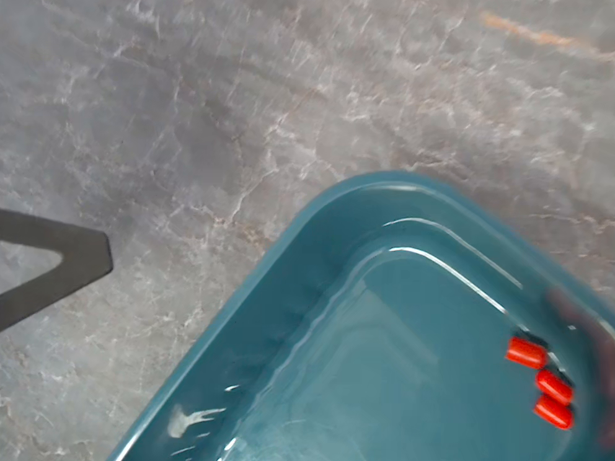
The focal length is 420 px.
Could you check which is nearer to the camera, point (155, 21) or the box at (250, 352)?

the box at (250, 352)

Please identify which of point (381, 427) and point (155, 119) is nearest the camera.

point (381, 427)

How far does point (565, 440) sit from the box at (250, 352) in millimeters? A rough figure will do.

156 mm

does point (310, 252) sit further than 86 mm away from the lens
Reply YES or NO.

YES

